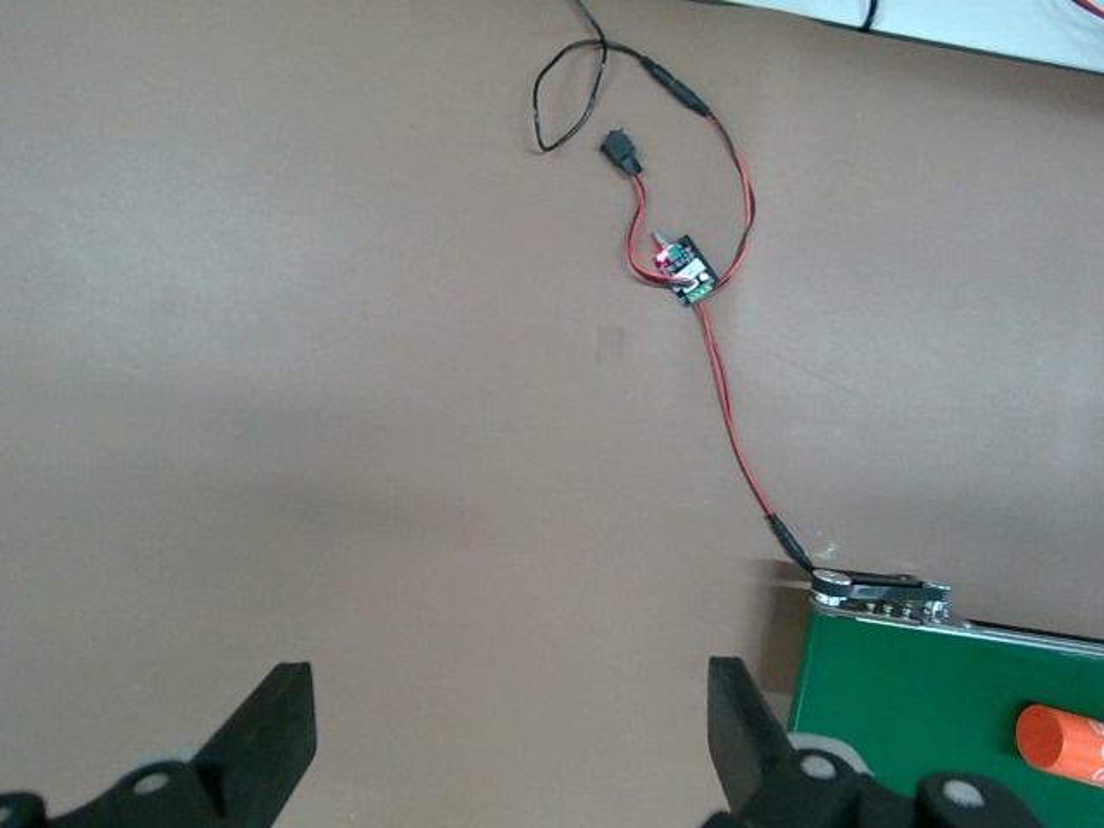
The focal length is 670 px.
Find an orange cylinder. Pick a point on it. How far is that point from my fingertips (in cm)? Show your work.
Where the fingertips would meet: pixel (515, 674), depth ≈ 16.4 cm
Orange cylinder: pixel (1060, 742), depth ≈ 49.1 cm
Forward = object depth − fingertip depth = 49.1 − 16.4 = 32.7 cm
Right of the fingertips ≈ 38.2 cm
Down from the fingertips ≈ 17.5 cm
Distance = √(forward² + right² + down²) = √(32.7² + 38.2² + 17.5²) = 53.2 cm
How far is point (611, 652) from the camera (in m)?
0.580
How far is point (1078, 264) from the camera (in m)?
0.552
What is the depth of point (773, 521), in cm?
56.8
